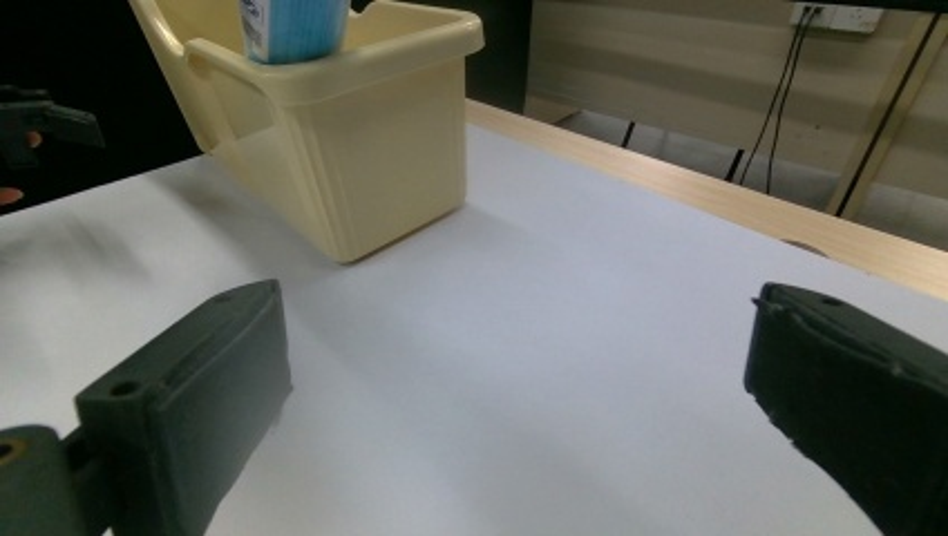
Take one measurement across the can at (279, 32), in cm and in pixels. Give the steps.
Physical span ≈ 5.4 cm
Opposite edges: (244, 32), (343, 32)
Apparent span = 343 - 244 = 99 px
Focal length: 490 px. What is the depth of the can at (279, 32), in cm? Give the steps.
Distance = focal length · physical span / apparent span = 490 · 5.4 / 99 = 26.7 cm
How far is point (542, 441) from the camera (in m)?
0.25
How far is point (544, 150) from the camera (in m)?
0.51
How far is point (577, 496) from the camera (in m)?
0.23
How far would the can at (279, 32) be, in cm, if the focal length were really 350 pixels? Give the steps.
Distance = focal length · physical span / apparent span = 350 · 5.4 / 99 = 19.1 cm
